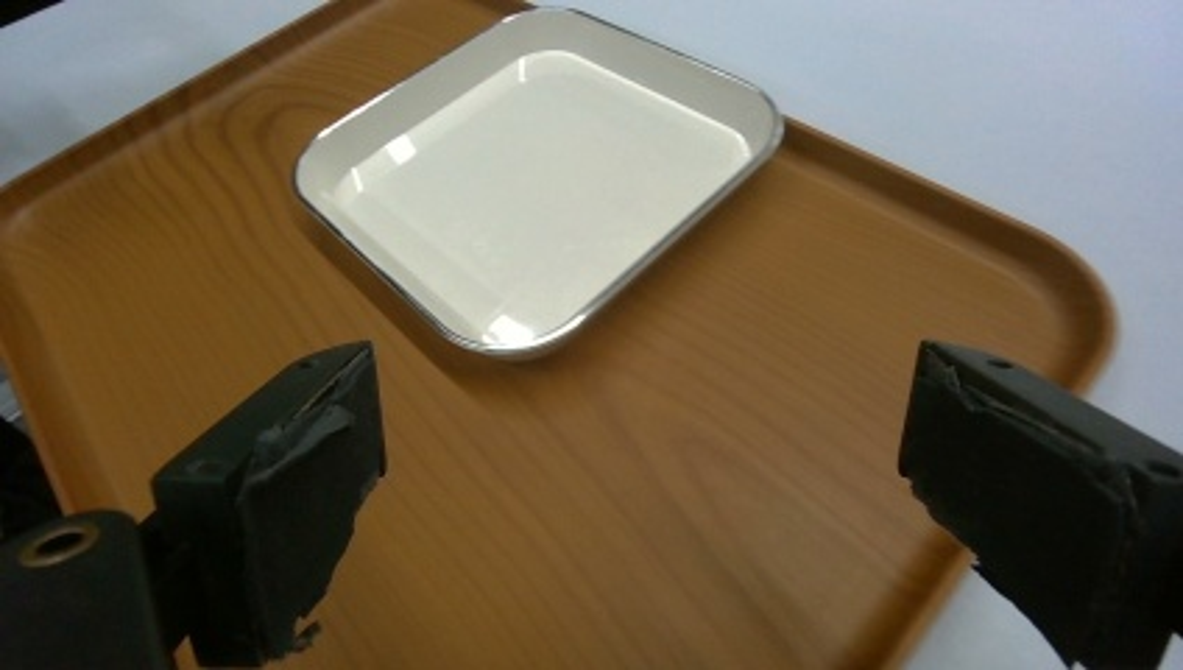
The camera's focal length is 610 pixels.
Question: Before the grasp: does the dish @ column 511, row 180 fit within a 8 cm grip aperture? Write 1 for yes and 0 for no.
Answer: 0

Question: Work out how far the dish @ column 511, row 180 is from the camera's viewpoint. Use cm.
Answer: 24.7

